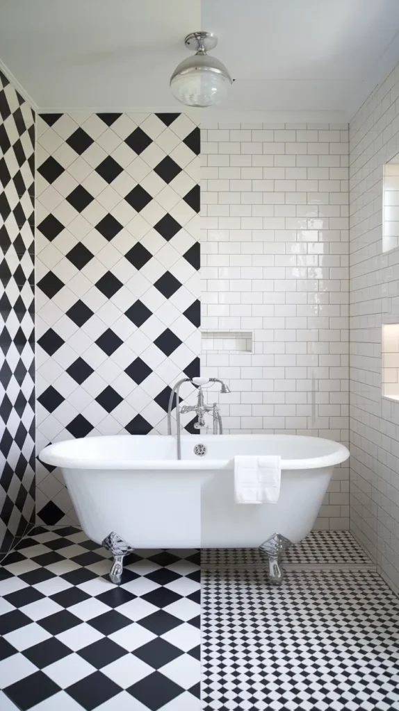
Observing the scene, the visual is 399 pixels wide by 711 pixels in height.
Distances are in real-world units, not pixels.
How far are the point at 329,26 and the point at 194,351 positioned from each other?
6.91 ft

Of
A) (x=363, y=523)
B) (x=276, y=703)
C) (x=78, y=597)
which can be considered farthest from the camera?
(x=363, y=523)

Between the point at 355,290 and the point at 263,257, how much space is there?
68 cm

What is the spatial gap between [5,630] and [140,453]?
4.39 feet

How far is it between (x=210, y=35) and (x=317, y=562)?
3.04m

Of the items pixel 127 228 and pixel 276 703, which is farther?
pixel 127 228

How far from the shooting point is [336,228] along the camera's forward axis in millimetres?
3861

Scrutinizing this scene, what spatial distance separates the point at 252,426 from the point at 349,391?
0.74 metres

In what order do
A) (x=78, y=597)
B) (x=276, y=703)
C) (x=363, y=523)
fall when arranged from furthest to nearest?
(x=363, y=523) → (x=78, y=597) → (x=276, y=703)

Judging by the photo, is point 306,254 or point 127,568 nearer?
point 127,568

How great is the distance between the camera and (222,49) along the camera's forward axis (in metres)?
2.95

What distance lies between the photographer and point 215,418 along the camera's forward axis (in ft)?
11.6

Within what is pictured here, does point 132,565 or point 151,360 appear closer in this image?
point 132,565

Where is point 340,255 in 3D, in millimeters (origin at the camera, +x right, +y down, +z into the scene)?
(1022, -726, 3861)

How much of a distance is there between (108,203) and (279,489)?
234cm

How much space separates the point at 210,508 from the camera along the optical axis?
2844 millimetres

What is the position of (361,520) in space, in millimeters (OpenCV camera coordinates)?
(1082, 1105, 3576)

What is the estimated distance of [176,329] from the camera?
12.6ft

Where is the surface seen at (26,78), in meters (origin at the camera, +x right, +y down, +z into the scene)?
(-1.08, -1.73, 3.34)

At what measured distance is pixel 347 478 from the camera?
3.85 m

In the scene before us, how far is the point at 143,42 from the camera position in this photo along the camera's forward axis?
2.88 metres

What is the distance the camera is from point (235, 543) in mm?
2893

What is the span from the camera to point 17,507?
353 centimetres
